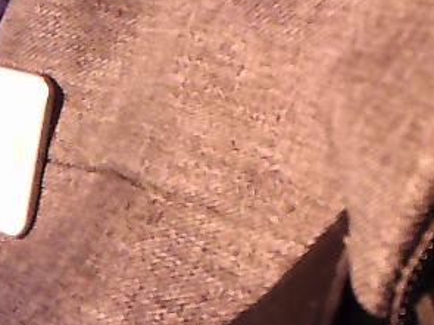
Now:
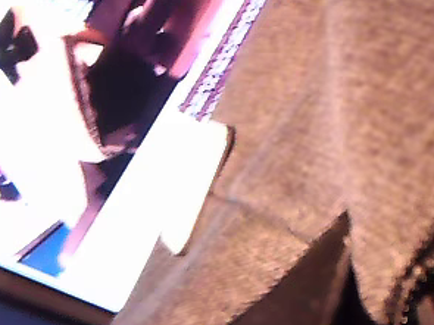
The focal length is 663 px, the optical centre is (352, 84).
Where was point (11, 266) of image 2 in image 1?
out of view
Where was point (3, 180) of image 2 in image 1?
out of view
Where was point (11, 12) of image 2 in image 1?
out of view
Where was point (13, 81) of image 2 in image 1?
out of view
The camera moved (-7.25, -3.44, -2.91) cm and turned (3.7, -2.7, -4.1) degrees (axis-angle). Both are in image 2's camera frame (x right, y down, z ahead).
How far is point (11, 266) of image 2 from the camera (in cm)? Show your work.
Same point in image 1: out of view, so can't triangulate
Depth ≈ 48.3 cm
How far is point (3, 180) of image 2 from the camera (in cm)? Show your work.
Same point in image 1: out of view, so can't triangulate
Depth ≈ 47.7 cm
